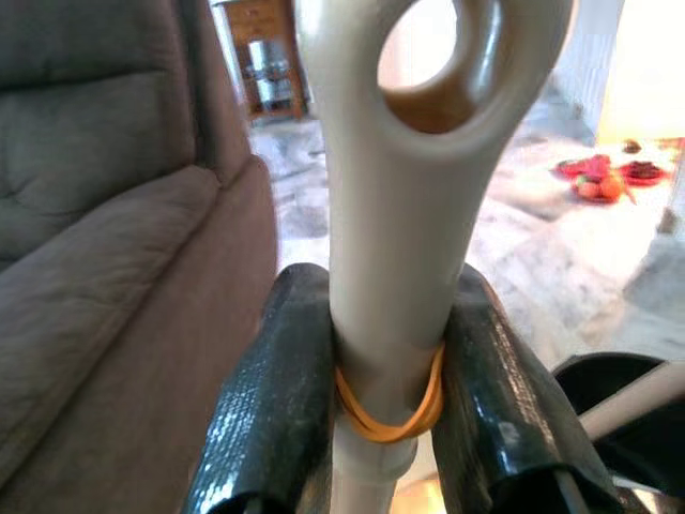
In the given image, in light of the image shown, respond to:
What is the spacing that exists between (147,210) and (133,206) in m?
0.033

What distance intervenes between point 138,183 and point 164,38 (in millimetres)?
274

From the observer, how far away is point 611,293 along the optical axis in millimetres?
1200

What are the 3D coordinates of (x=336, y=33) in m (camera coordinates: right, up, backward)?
(-0.002, 0.036, -0.070)

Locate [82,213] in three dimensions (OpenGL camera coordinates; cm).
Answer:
(-51.3, 8.2, -84.5)

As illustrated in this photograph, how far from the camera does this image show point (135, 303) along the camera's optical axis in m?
0.603

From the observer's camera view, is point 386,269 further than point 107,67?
No

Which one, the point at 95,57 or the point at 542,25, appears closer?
the point at 542,25

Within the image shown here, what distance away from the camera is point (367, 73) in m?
0.070

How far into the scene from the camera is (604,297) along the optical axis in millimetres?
1192

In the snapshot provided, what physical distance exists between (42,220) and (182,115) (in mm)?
350

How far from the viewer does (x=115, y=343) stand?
1.802 feet

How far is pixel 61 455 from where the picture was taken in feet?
1.527

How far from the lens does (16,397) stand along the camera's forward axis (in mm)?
431

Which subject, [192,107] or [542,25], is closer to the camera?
[542,25]

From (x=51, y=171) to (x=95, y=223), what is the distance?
20.3cm

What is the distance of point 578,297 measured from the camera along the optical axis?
120.4 centimetres
